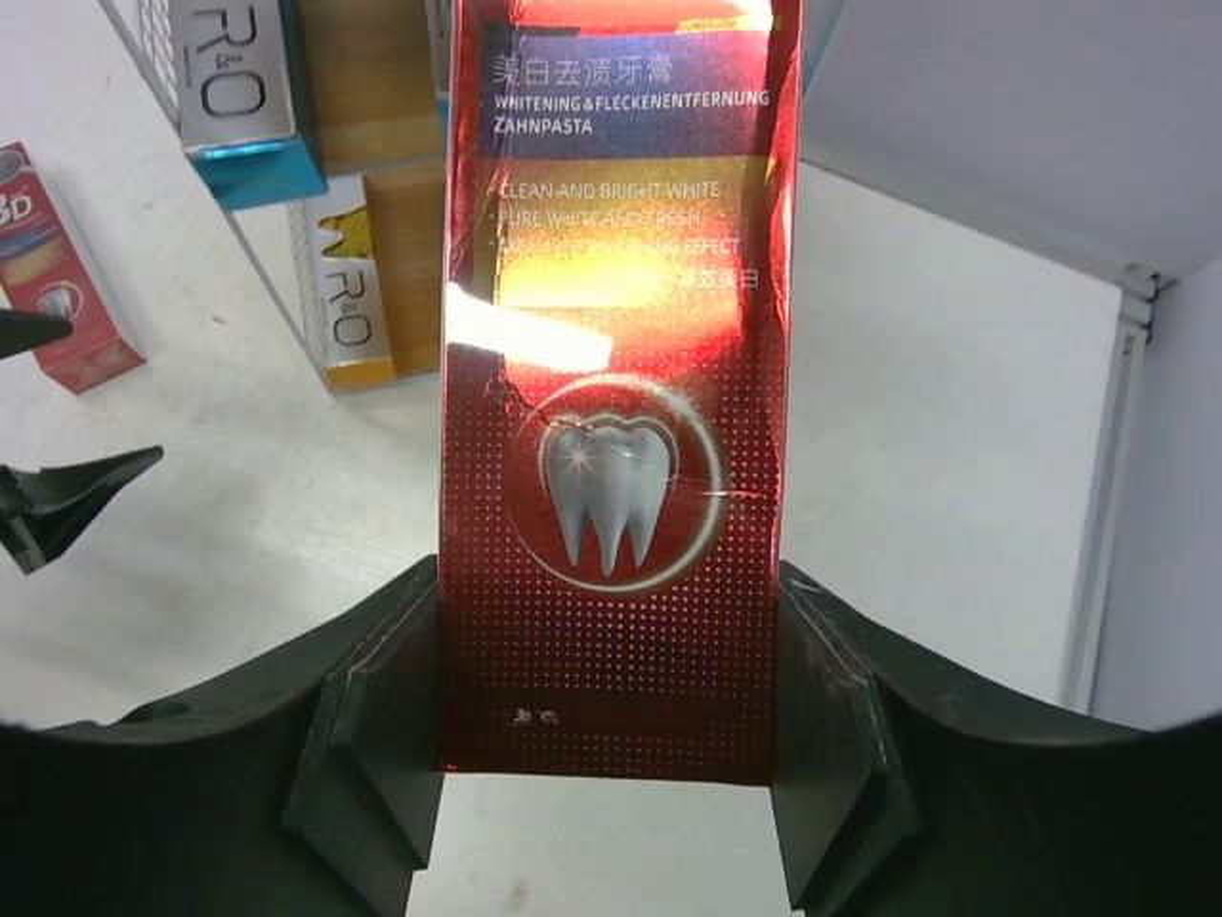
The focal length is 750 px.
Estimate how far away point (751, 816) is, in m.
0.518
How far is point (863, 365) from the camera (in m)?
0.633
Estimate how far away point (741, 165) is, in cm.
11.6
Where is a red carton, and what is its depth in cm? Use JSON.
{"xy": [625, 132], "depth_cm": 11.8}
